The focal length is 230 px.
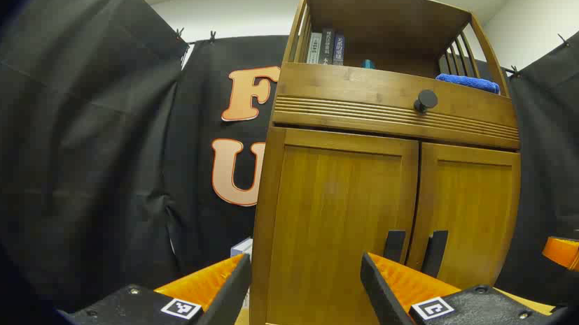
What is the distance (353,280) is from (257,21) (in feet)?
6.79

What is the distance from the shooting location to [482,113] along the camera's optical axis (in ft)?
1.09

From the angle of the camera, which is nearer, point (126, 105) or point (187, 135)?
point (126, 105)

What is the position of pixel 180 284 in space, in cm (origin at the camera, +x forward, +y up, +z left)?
(9.5, -7.6, 6.1)

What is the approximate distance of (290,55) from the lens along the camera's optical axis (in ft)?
1.46

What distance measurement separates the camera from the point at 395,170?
0.36 m

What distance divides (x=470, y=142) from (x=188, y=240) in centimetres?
119.1

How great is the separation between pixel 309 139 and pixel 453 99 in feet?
1.03

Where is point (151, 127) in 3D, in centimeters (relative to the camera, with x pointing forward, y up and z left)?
(87.4, 16.6, 63.4)

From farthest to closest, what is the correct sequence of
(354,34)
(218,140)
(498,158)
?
1. (218,140)
2. (354,34)
3. (498,158)

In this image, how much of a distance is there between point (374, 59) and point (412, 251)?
0.79 m

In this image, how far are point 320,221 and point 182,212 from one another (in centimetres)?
84.8

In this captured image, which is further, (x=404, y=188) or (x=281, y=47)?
(x=281, y=47)

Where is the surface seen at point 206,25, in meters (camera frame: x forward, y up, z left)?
(1.698, 1.491, 0.860)

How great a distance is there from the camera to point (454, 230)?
324 millimetres

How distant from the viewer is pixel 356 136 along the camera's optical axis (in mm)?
371

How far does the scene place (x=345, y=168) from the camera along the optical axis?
0.37 m

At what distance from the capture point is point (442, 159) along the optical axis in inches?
13.35

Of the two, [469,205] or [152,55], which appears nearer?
[469,205]

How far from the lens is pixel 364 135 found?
379 millimetres

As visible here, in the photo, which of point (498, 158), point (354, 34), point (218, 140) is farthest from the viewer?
point (218, 140)

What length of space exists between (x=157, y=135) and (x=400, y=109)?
977mm

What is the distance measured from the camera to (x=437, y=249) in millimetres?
315
